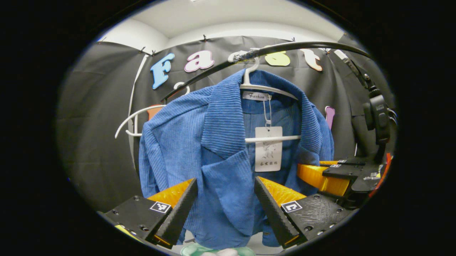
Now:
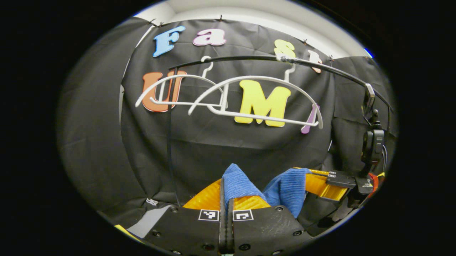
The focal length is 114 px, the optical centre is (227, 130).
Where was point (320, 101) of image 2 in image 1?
[333, 102]
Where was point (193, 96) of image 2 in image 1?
hidden
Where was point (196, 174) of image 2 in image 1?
hidden
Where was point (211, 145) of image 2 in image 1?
hidden
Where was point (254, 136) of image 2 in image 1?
hidden
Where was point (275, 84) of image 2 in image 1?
hidden
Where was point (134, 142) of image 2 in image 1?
hidden
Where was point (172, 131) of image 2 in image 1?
hidden
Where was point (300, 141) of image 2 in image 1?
hidden
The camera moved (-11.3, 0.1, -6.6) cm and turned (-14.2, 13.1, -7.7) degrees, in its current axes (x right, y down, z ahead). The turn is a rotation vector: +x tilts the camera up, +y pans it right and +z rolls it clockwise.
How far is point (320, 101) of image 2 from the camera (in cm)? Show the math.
In image 1: (333, 102)
Lens distortion: too large to triangulate
Estimated depth: about 59.2 cm
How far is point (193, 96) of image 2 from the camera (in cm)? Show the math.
In image 1: hidden, so can't triangulate
Estimated depth: about 58.1 cm
